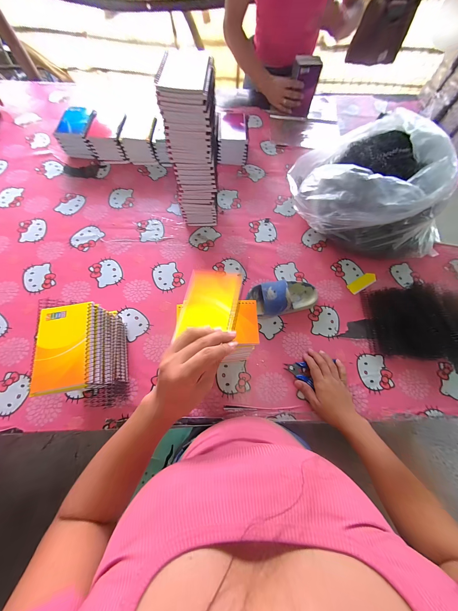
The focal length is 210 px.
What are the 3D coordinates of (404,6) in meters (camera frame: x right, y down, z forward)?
(0.870, -1.481, 1.040)

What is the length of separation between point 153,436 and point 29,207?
74.6 centimetres

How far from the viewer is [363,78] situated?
4.282 feet

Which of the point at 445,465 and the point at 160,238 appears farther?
the point at 445,465

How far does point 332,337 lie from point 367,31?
1731mm

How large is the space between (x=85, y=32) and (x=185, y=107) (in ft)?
4.839

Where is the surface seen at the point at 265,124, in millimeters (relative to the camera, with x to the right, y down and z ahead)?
(136, -677, 787)

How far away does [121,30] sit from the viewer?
112.5 centimetres

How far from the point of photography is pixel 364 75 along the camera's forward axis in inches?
51.00

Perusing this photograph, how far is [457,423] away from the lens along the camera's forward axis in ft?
4.004

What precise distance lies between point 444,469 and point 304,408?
134.3 centimetres

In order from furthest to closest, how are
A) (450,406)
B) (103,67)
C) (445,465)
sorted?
(103,67), (445,465), (450,406)

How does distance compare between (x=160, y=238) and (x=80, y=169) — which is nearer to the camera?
(x=160, y=238)

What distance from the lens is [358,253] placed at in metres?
0.574

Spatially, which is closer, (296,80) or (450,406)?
(450,406)

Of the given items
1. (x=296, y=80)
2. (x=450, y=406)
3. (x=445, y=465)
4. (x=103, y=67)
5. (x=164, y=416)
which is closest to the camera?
(x=164, y=416)

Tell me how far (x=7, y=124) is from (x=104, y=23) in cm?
92.0

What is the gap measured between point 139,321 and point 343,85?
1.925 metres

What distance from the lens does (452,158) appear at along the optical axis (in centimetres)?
43.6

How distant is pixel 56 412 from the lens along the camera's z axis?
0.426 m

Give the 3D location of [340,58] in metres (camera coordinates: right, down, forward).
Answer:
(0.644, -1.433, 1.215)

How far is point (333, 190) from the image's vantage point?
1.638ft

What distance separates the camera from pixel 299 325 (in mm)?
508
